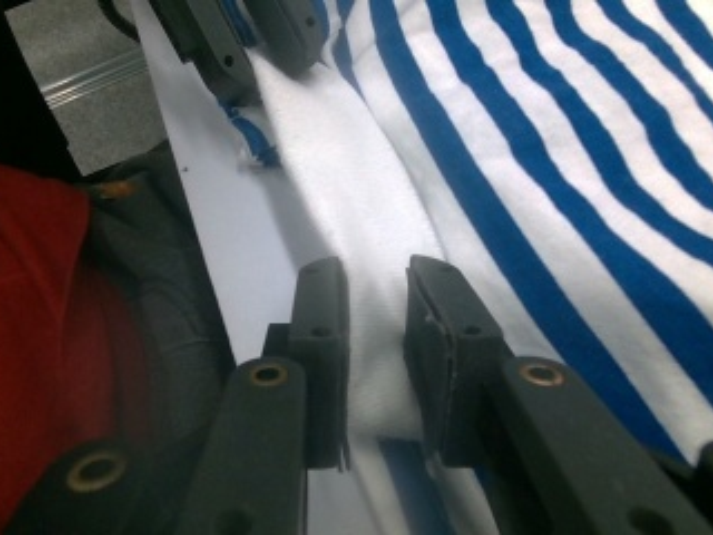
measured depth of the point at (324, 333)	0.074 m
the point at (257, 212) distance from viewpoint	0.150 m
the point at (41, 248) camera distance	0.234 m
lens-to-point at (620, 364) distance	0.104 m
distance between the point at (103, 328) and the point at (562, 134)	0.200 m
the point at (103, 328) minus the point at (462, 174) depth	0.076 m
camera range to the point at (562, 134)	0.143 m
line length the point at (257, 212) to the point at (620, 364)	0.105 m
